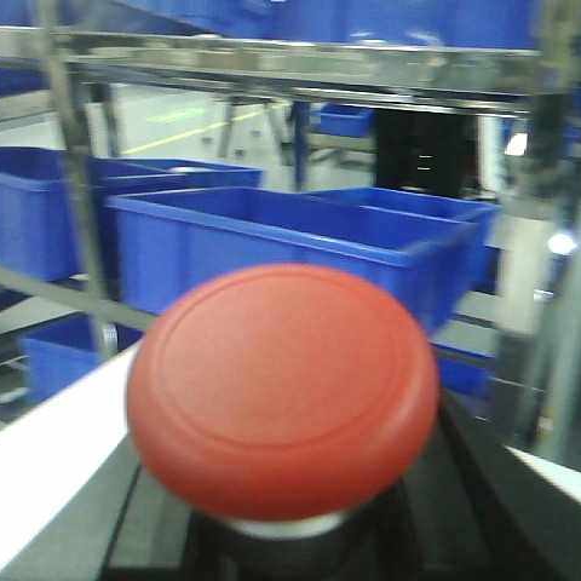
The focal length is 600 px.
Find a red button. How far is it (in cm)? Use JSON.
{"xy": [283, 387], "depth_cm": 7.5}
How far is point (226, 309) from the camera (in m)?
0.09
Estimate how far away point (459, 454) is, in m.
0.09
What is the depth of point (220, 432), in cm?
7.1
